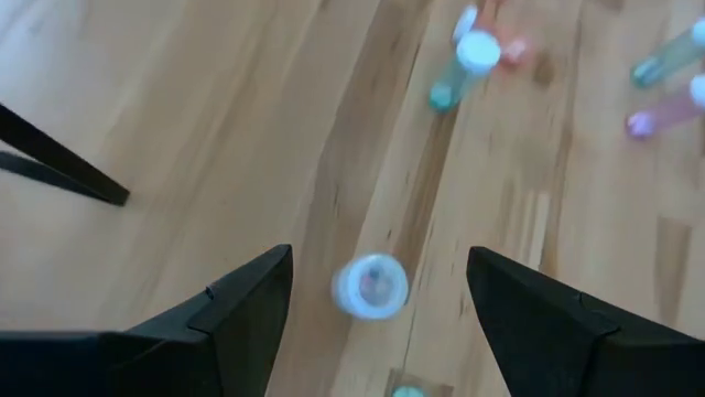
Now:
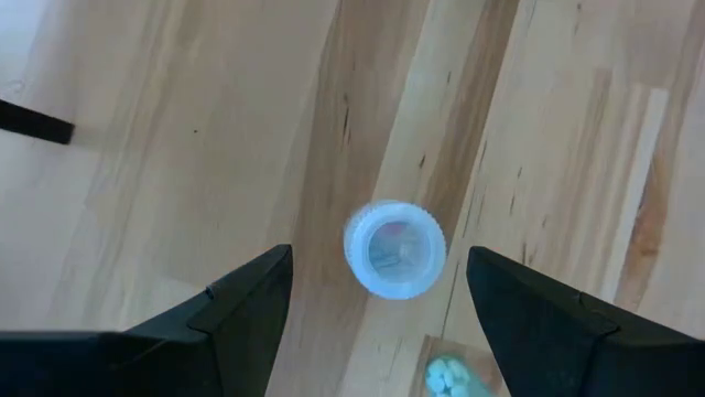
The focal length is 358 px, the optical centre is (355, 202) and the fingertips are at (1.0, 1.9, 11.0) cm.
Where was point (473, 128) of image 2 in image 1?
[423, 214]
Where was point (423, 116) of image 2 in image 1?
[389, 204]
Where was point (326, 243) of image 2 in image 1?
[318, 290]
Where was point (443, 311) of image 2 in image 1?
[404, 347]
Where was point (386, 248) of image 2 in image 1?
[365, 291]
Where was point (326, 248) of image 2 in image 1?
[317, 295]
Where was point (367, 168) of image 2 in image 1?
[349, 236]
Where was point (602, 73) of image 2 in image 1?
[507, 181]
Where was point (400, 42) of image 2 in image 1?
[375, 150]
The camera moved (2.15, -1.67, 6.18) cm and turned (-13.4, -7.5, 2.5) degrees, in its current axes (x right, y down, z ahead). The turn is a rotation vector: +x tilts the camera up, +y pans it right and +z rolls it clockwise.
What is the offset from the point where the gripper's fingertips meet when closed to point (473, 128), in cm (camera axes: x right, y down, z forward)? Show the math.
Match in image 1: (423, 214)
Lens distortion: small
With the camera's turn undone = (423, 214) rotated by (13.4, 7.5, -2.5) degrees = (474, 124)
Parallax in y = 124 - 128 = -4 px, too small to triangulate
Estimated depth ≈ 17.6 cm
Right of the camera = (x - centre x) · depth / focal length = (473 - 355) · 17.6 / 358 = 5.8 cm
Down from the camera = (y - centre y) · depth / focal length = (128 - 202) · 17.6 / 358 = -3.6 cm
From the fingertips = (right, down, depth) - fingertips = (5.8, -3.6, 17.6) - (1.0, 1.9, 11.0) = (4.8, -5.5, 6.6) cm
Between the fingers? no
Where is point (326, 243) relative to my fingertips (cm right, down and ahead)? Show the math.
Match in image 1: (318, 290)
Lens distortion: small
With the camera's turn undone = (318, 290) rotated by (13.4, 7.5, -2.5) degrees = (368, 205)
Parallax in x = 368 - 326 = 42 px
Pixels from centre = 368 - 355 = 13 px
Depth = (focal length · move right - pixels from centre · move ahead) / parallax = (358 · 2.15 - 13 · 6.18) / 42 = (769.7 - 80.34) / 42 = 689.36 / 42 = 16.4 cm
Right of the camera = (x - centre x) · depth / focal length = (326 - 355) · 16.4 / 358 = -1.3 cm
Down from the camera = (y - centre y) · depth / focal length = (243 - 202) · 16.4 / 358 = 1.9 cm
From the fingertips = (right, down, depth) - fingertips = (-1.3, 1.9, 16.4) - (1.0, 1.9, 11.0) = (-2.3, 0.0, 5.4) cm
Between the fingers? no
